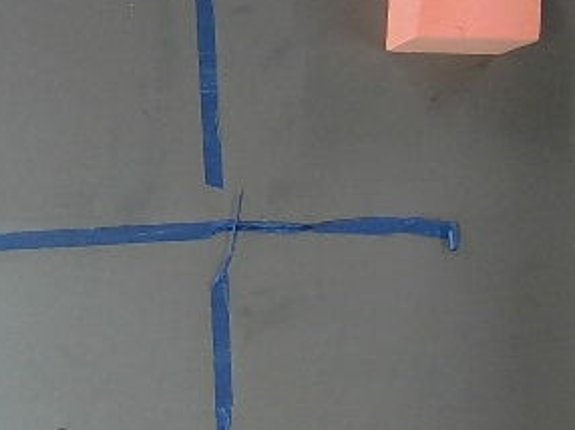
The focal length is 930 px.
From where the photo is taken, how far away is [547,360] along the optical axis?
0.549 m

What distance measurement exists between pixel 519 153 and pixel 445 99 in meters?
0.052

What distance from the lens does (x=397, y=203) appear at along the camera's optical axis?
53.3 cm

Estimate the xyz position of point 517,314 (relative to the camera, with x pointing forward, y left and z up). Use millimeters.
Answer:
(545, -129, -57)

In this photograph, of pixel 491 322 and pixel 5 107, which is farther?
pixel 491 322

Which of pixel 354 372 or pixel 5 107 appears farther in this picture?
pixel 354 372

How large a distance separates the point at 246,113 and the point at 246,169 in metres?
0.031

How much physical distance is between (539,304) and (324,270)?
0.405 feet

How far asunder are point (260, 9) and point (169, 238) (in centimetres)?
13.5

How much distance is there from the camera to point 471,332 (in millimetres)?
542

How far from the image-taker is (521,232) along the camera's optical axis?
54.3 centimetres

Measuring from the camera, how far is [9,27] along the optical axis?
19.68 inches

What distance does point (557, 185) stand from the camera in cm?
54.4

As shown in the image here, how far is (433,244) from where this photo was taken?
1.761ft

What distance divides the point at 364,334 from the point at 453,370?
0.180ft

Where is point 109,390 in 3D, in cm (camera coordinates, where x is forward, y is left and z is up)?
(51.8, 10.0, -10.0)

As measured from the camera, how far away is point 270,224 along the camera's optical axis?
0.524m

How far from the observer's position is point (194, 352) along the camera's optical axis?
0.523 metres

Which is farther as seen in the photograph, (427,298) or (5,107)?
(427,298)

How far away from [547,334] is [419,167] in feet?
0.396

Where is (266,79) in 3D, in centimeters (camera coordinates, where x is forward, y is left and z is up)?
(52.0, 1.2, 7.4)
